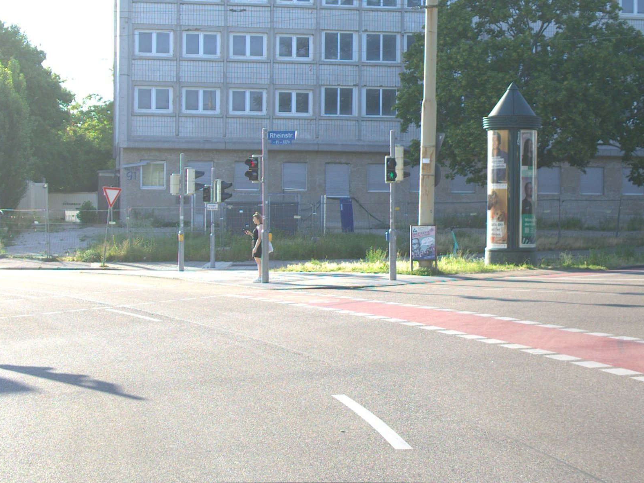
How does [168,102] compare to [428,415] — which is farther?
[168,102]

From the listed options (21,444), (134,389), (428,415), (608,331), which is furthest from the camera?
(608,331)

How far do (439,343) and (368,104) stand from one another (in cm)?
5275

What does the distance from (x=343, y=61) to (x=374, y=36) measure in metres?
2.04

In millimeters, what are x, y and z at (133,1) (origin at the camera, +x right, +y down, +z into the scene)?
(-9014, -11442, 66000)

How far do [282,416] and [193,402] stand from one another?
115 cm

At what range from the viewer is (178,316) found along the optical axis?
823 inches

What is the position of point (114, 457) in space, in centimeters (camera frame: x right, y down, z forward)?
(-135, 139, 896)

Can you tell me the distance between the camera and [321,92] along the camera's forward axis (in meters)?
68.2

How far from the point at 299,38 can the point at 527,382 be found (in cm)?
5656

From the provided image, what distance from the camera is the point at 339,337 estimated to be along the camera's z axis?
17.3 meters

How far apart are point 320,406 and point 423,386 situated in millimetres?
1544

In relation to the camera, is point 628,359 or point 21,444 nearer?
point 21,444

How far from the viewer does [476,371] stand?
13.5 metres

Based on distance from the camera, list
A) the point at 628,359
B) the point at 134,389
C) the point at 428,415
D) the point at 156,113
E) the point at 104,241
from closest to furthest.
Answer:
the point at 428,415, the point at 134,389, the point at 628,359, the point at 104,241, the point at 156,113

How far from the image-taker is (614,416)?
10.5 metres

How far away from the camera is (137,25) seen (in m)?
66.1

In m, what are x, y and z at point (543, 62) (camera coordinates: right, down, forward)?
(8.39, -6.74, 52.23)

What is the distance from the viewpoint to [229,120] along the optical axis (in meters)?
67.4

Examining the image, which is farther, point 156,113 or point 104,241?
point 156,113

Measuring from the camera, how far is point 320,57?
68.0 meters

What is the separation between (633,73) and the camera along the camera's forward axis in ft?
170

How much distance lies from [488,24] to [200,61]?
51.0 ft
